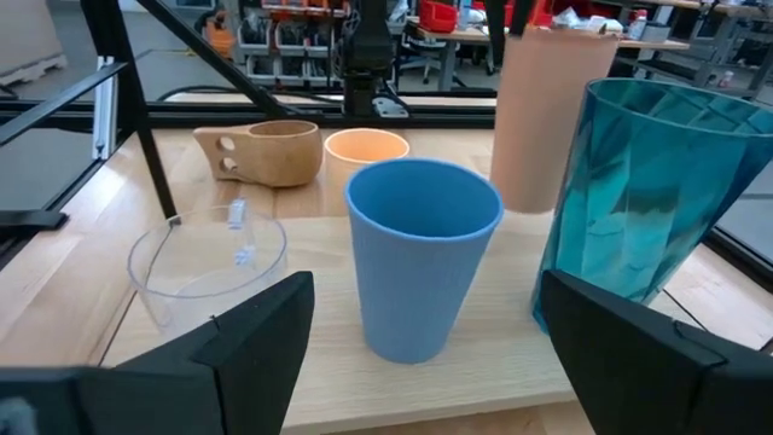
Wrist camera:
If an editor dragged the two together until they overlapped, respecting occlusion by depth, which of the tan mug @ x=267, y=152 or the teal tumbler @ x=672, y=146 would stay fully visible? The teal tumbler
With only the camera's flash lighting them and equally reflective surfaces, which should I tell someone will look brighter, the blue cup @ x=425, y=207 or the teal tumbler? The teal tumbler
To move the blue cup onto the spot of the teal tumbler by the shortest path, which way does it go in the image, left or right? Right
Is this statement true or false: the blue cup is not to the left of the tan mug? True
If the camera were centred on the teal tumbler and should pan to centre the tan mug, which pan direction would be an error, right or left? Right
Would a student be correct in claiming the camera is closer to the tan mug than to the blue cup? No
